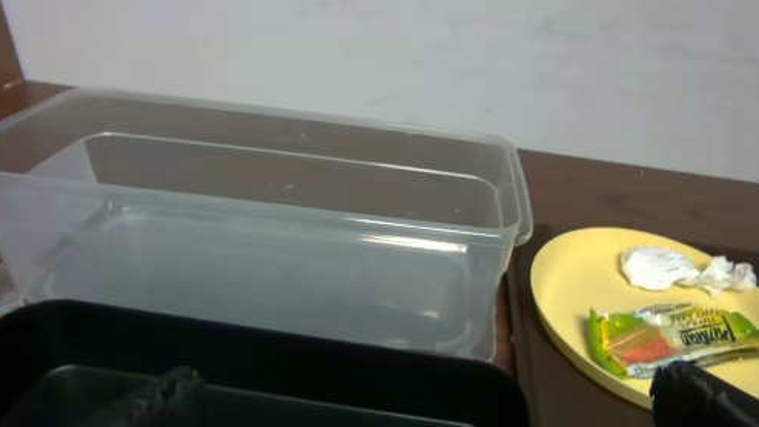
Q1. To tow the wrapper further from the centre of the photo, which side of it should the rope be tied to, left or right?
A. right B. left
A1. A

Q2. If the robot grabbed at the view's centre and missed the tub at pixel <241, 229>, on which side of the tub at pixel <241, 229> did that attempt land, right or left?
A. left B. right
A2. B

